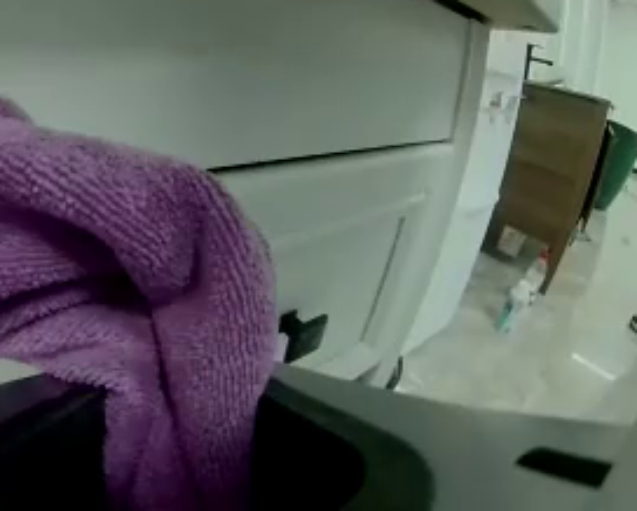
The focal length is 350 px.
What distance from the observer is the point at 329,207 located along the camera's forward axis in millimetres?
201

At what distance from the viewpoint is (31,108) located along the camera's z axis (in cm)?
7.3

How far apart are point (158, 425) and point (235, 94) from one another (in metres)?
0.115

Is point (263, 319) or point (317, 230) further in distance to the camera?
point (317, 230)

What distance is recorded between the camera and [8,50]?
6.0cm

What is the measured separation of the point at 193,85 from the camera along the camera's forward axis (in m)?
0.110

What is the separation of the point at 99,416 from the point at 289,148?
13.3cm

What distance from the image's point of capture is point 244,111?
13.2 cm

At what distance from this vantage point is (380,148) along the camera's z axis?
220mm

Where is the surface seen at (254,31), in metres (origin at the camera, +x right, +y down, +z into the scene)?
(-0.019, -0.085, 0.118)

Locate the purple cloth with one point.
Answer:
[90, 261]

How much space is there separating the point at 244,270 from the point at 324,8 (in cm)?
13.3

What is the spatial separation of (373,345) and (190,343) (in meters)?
0.312

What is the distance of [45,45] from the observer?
68 millimetres

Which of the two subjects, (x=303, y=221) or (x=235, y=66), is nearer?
(x=235, y=66)

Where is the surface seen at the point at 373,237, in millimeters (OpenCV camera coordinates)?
(38, -12, 258)

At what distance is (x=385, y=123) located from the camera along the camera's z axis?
8.26 inches

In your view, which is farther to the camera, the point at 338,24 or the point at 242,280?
the point at 338,24
